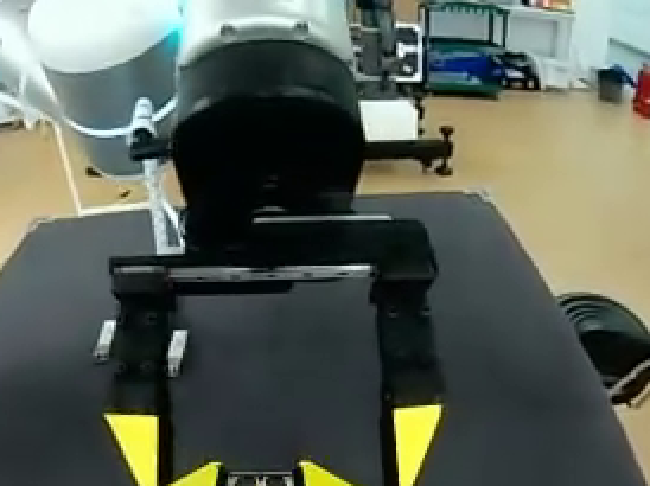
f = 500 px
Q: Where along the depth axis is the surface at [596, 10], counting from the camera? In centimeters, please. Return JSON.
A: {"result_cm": 350.2}
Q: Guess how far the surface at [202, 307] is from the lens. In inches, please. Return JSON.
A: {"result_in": 19.9}
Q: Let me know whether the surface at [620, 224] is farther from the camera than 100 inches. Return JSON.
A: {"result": false}
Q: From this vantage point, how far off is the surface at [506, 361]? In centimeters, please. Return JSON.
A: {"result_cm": 43.1}
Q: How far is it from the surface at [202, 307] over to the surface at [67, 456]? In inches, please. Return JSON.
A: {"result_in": 8.3}
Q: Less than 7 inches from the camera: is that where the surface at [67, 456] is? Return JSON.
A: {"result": false}
